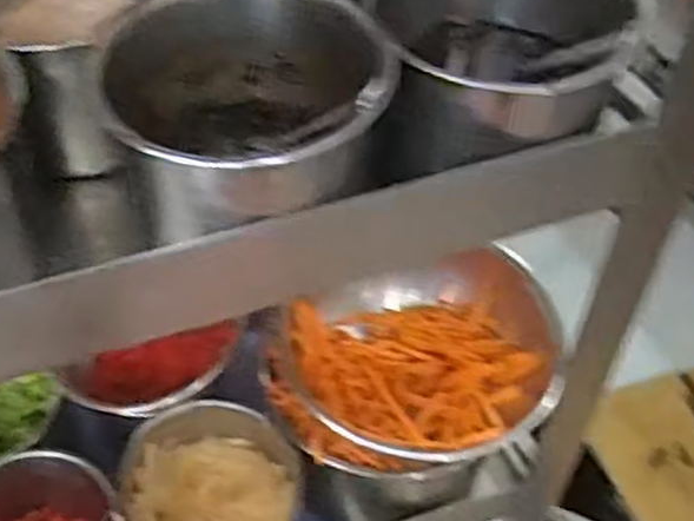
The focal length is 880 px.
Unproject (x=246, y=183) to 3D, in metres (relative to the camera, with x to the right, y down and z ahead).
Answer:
(-0.042, -0.032, 0.362)

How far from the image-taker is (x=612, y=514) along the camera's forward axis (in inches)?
49.83

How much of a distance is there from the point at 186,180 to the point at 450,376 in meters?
0.288

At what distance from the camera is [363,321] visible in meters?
0.623

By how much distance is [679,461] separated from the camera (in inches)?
66.95

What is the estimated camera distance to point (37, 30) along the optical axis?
453 millimetres

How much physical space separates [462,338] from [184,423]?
0.684ft

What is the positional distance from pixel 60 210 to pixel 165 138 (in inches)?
2.85

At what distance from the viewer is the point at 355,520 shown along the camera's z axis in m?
0.642

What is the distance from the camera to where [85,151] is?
43.3 centimetres

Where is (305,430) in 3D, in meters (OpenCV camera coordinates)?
(-0.028, 0.111, 0.579)

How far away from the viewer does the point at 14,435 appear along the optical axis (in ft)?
2.027

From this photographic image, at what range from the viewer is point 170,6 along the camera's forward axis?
378mm

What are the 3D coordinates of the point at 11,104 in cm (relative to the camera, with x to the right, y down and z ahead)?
(-13.3, -6.2, 33.6)

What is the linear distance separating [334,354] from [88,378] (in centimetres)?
20.0

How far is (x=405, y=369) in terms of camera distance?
60.1 cm

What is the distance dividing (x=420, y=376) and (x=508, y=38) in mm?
237
